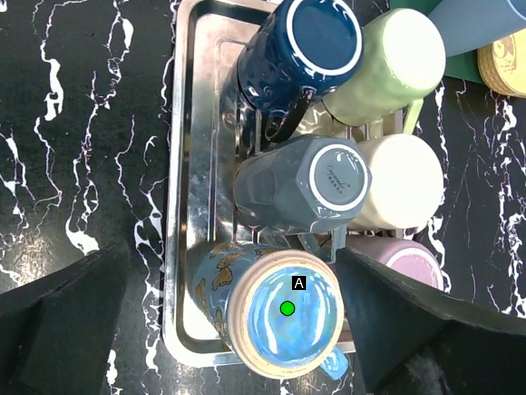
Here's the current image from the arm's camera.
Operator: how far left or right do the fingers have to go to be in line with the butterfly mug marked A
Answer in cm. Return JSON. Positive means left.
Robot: {"left_cm": -3.3}
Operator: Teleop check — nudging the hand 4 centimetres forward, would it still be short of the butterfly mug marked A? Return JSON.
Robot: {"value": false}
